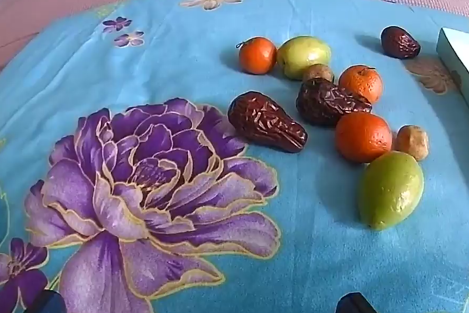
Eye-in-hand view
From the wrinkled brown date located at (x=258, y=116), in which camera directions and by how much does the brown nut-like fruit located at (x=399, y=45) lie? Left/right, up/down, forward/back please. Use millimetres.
right by 162 millimeters, up by 100 millimeters, forward by 53 millimeters

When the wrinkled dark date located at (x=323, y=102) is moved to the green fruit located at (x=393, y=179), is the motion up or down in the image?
down

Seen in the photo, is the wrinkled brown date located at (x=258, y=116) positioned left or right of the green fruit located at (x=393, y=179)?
left

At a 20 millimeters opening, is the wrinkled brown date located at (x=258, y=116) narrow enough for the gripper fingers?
no

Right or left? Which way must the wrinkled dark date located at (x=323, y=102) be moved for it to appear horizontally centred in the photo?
left

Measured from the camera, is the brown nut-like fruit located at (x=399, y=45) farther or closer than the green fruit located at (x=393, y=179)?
farther

